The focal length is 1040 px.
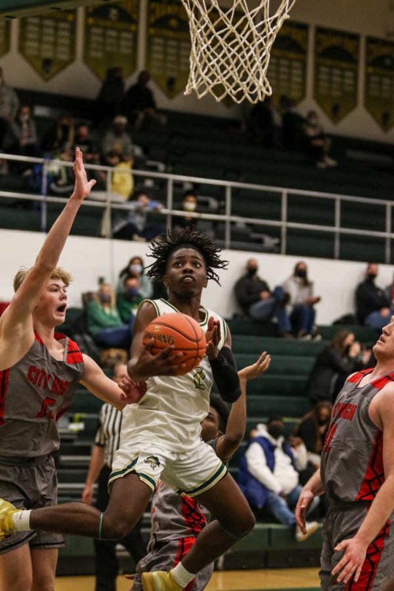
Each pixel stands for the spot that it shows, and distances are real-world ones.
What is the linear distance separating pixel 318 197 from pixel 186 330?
526 inches

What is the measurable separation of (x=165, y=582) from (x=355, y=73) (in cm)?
1770

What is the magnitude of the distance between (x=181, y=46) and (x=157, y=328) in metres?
15.5

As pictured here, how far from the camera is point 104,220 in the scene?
14.0m

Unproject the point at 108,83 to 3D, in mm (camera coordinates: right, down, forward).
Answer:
(-1498, -3577, 17453)

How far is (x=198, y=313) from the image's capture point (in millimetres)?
5641

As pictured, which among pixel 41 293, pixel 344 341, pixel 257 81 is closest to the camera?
pixel 41 293

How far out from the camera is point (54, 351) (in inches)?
216

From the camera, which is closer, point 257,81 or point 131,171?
point 257,81

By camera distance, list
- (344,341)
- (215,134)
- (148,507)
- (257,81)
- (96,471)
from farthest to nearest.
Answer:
(215,134) → (344,341) → (148,507) → (96,471) → (257,81)

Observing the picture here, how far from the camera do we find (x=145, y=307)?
5406 millimetres

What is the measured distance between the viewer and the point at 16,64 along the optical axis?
17797 millimetres

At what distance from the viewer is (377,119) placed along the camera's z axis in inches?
859

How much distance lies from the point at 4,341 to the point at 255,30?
3.30m

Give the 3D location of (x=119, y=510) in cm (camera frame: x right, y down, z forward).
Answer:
(-37, 104, 500)

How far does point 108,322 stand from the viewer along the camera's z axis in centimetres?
1244

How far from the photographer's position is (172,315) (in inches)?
199

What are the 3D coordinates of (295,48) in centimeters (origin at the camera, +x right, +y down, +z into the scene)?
(199, -500, 2100)

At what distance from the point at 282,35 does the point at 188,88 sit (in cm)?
1461

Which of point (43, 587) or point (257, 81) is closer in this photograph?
point (43, 587)

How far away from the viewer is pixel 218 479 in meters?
5.36

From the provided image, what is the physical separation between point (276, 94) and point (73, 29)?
4409mm

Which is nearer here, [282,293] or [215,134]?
[282,293]
